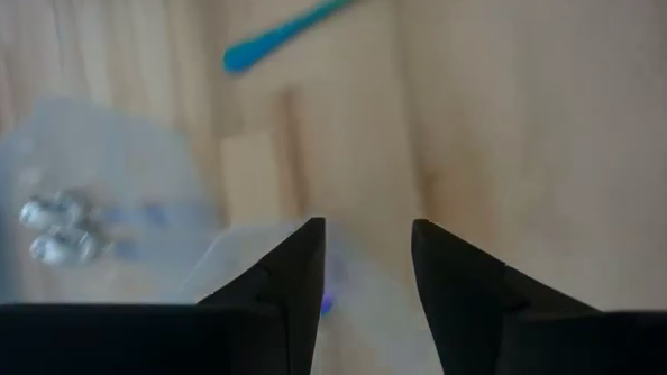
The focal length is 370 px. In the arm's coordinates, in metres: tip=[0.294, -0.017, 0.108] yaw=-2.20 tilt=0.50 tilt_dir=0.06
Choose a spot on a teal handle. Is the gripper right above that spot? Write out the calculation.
Teal handle: at (245, 54)
Where the gripper would land: (421, 213)
Error right in the image ≈ -0.114 m
Error up in the image ≈ 0.105 m
Image right, in the arm's axes = (cos(yaw), sin(yaw)) = (cos(-2.20), sin(-2.20)) = (-0.589, -0.808)
Image up, in the arm's axes = (-sin(yaw), cos(yaw)) = (0.808, -0.589)
Move = error right · image right + error up · image up = -0.114 · (-0.589, -0.808) + 0.105 · (0.808, -0.589) = (0.152, 0.030) m
New position = tip + move = (0.294, -0.017) + (0.152, 0.030) = (0.446, 0.013) m
Length of the move = √(0.152² + 0.030²) = 0.155 m
Lined up (within 0.02 m)? 0.155 ≥ 0.02, so no
